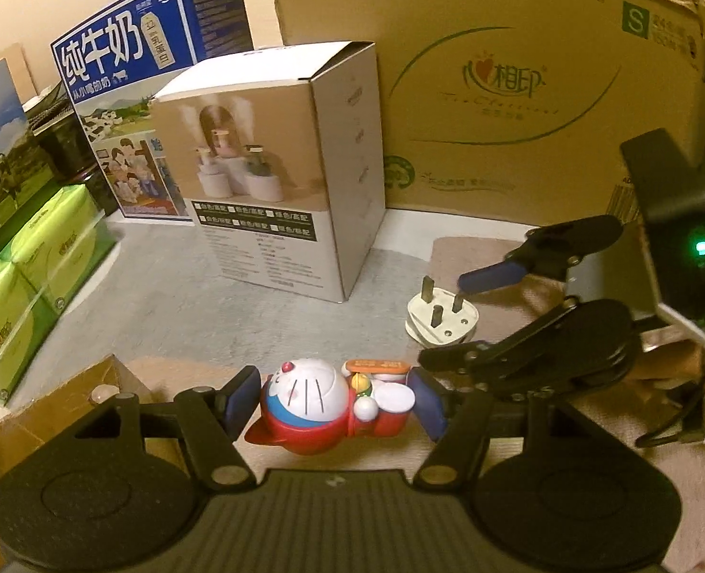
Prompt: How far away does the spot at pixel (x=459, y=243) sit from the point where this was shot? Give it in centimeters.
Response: 33.0 centimeters.

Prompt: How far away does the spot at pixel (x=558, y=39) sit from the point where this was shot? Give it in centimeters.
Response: 19.6 centimeters.

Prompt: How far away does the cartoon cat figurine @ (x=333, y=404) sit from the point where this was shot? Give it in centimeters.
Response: 13.2 centimeters.

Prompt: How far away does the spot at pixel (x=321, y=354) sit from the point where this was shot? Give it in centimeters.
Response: 26.2 centimeters.

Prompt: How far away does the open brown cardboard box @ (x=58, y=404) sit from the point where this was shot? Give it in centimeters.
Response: 18.0 centimeters.

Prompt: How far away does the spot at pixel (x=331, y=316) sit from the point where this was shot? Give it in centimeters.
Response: 28.4 centimeters.

